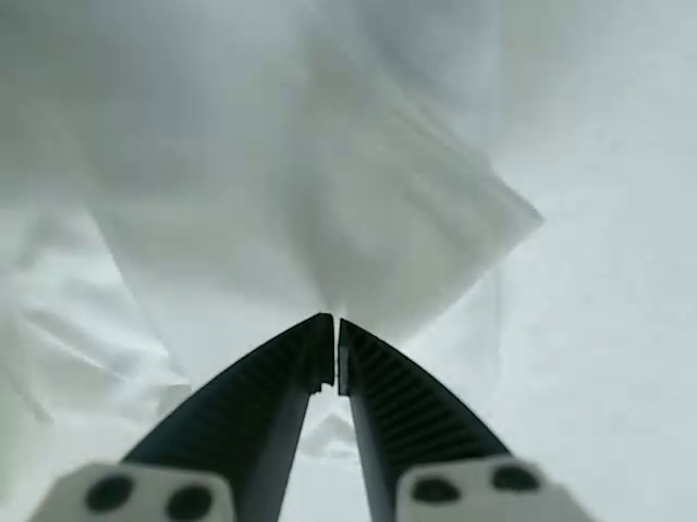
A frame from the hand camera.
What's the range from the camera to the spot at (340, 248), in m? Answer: 0.146 metres
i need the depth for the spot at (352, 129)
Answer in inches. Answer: 5.1 inches
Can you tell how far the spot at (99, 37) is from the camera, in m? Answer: 0.121 metres
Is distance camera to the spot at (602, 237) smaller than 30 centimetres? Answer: yes
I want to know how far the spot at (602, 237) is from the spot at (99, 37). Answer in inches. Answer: 5.7 inches
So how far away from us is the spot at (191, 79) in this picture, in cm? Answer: 12.5 centimetres
